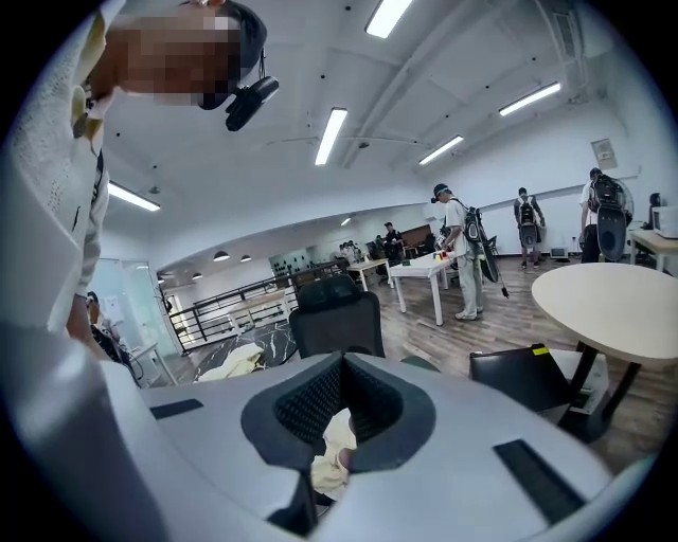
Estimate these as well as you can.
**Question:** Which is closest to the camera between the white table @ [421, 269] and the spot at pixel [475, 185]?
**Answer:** The white table @ [421, 269]

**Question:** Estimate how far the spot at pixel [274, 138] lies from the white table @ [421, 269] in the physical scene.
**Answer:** 12 ft

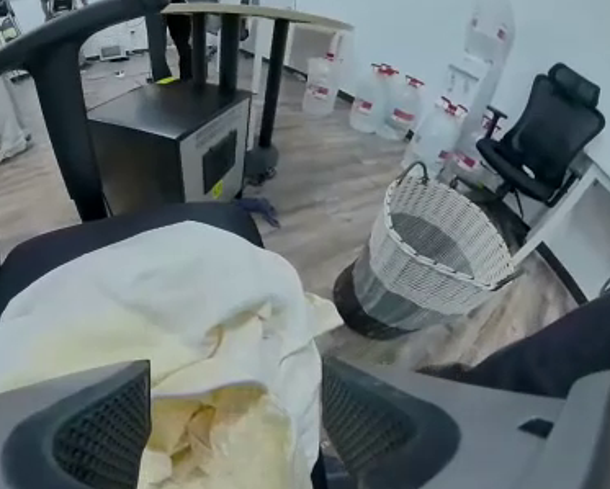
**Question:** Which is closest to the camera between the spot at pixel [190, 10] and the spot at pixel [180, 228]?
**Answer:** The spot at pixel [180, 228]

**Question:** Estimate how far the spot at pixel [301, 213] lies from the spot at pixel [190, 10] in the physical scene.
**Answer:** 3 ft

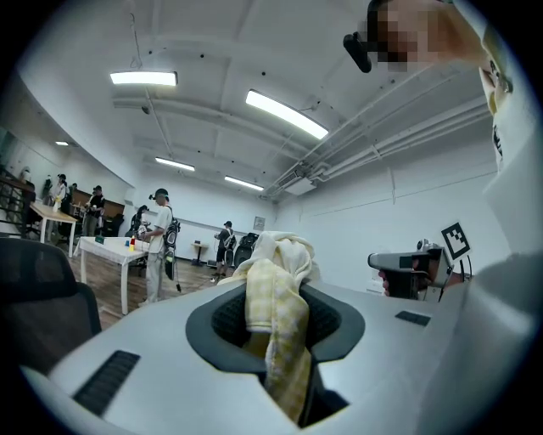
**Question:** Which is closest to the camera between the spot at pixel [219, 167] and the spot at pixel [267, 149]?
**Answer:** The spot at pixel [267, 149]

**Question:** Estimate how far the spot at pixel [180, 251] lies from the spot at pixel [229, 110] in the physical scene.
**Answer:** 17 ft

